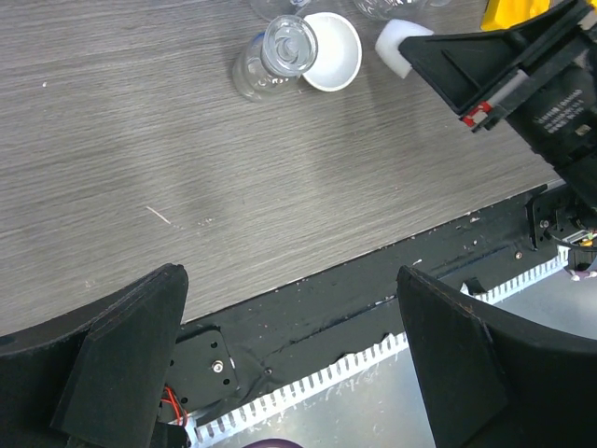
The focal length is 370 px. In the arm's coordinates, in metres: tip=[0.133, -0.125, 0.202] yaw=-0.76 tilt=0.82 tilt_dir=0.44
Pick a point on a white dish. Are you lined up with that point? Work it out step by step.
White dish: at (337, 65)
Where the gripper would land, going straight down: (215, 220)
Gap right in the picture ≈ 0.110 m
Gap up in the picture ≈ 0.139 m
Picture right, in the arm's axes = (cos(yaw), sin(yaw)) = (cos(-0.76), sin(-0.76)) = (0.725, -0.689)
Picture up, in the arm's axes = (-sin(yaw), cos(yaw)) = (0.689, 0.725)
Move = gap right × picture right + gap up × picture up = 0.110 × (0.725, -0.689) + 0.139 × (0.689, 0.725) = (0.176, 0.025) m
Target = tip + move = (0.133, -0.125) + (0.176, 0.025) = (0.309, -0.100) m
Length of the move = √(0.176² + 0.025²) = 0.178 m
Lined up (within 0.02 m)? 0.178 ≥ 0.02, so no
